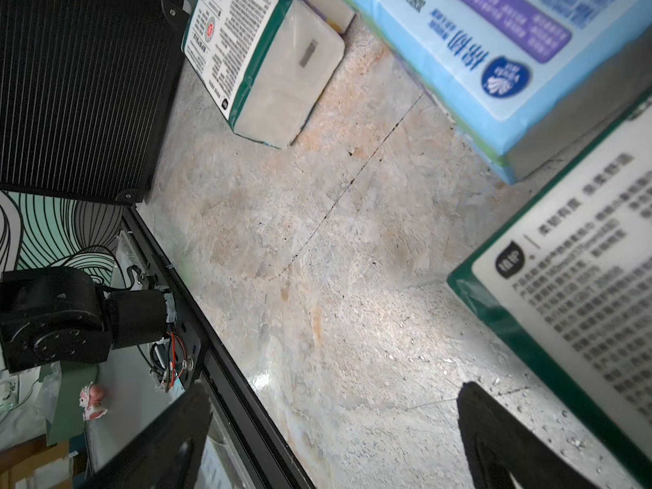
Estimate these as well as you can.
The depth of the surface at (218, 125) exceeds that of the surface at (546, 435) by 7.9 inches.
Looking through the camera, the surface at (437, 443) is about 5.9 inches away.
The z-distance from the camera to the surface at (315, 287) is 8.3 inches.
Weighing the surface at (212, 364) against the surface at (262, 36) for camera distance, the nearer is the surface at (262, 36).
